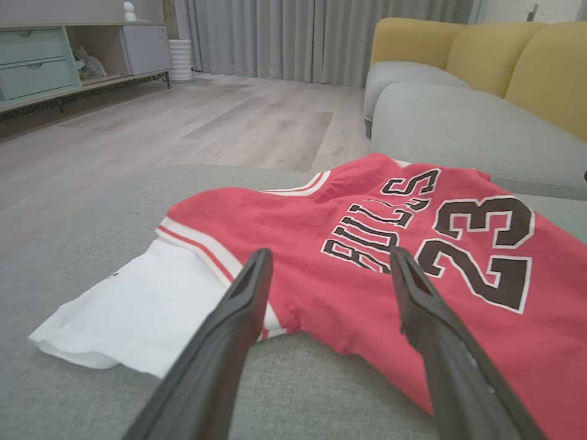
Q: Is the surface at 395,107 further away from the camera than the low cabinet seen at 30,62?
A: no
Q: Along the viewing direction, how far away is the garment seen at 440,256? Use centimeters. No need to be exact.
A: 23 centimeters.
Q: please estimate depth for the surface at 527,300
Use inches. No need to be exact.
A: Looks like 7 inches.
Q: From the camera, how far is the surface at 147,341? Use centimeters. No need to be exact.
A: Looks like 19 centimeters.
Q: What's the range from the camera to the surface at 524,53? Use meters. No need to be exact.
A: The camera is 1.21 meters from the surface at 524,53.
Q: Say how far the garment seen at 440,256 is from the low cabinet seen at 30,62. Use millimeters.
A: My estimate is 2142 millimeters.
